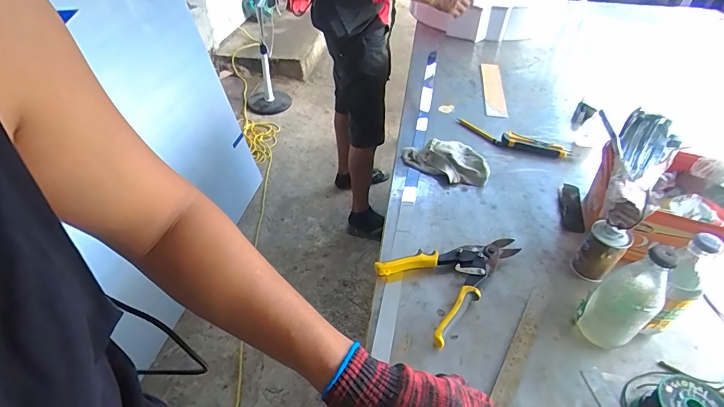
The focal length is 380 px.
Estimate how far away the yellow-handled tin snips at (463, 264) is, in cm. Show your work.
Edge pixels: (374, 267), (521, 248)
Physical size ≈ 23.4 cm
Apparent size = √((521 − 374)² + (267 − 248)²) = 148 px
Distance from the camera = focal length × physical size ÷ apparent size = 380 × 23.4 ÷ 148 = 60.1 cm
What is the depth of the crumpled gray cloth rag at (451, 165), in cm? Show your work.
Edge pixels: (403, 148), (486, 183)
Physical size ≈ 19.1 cm
Apparent size = √((486 − 403)² + (183 − 148)²) = 90 px
Distance from the camera = focal length × physical size ÷ apparent size = 380 × 19.1 ÷ 90 = 80.6 cm
